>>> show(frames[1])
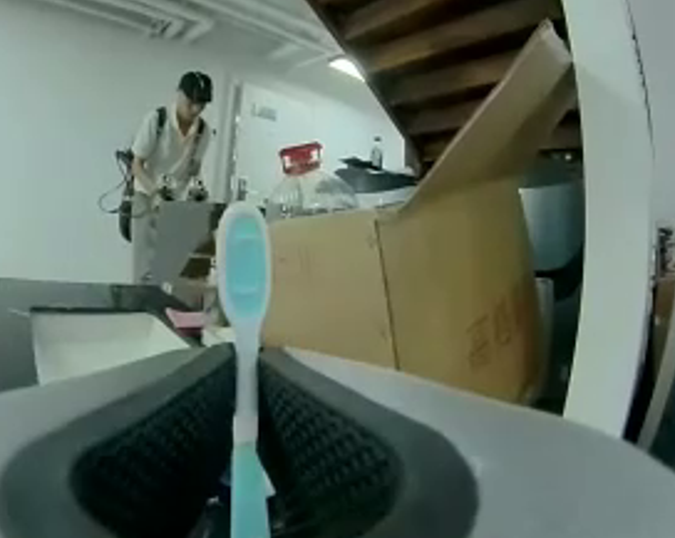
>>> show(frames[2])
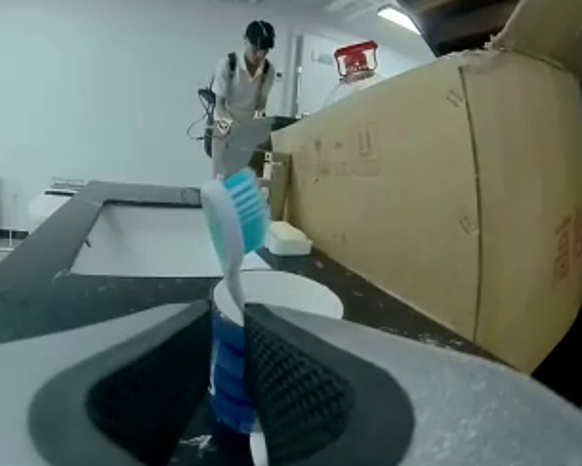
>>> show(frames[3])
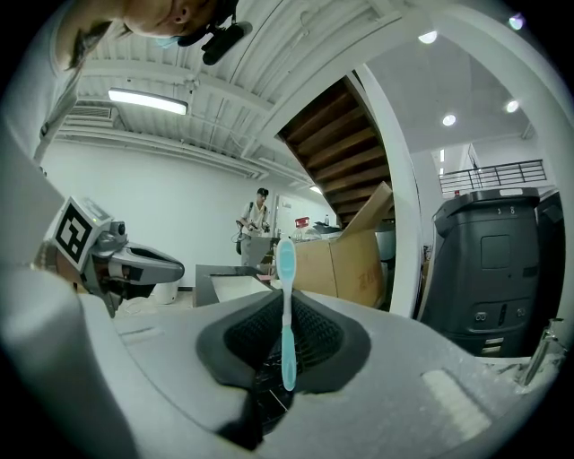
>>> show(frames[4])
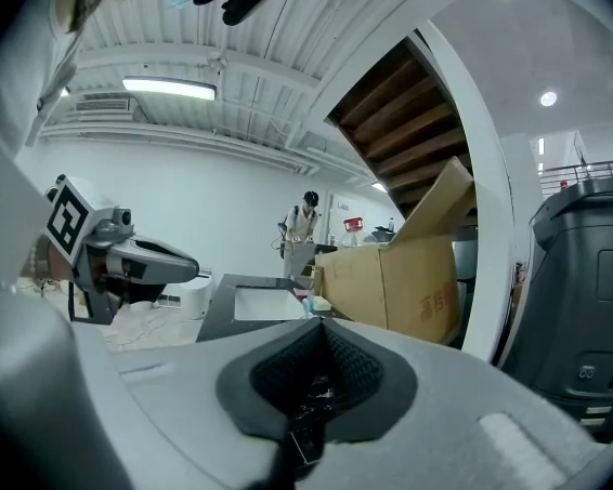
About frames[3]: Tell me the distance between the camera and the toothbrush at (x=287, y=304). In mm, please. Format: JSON {"answer_mm": 101}
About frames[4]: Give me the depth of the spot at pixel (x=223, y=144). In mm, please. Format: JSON {"answer_mm": 2102}
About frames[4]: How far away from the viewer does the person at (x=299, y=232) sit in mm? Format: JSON {"answer_mm": 2053}
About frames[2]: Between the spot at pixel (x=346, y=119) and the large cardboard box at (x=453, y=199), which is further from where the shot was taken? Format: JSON {"answer": "spot at pixel (x=346, y=119)"}
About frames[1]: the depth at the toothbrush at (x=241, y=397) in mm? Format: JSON {"answer_mm": 115}
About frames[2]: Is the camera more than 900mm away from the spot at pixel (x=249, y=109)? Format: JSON {"answer": true}
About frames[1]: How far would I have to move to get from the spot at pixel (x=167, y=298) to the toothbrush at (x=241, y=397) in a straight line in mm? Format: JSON {"answer_mm": 1016}
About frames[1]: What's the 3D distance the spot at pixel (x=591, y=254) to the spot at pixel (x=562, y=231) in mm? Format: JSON {"answer_mm": 845}
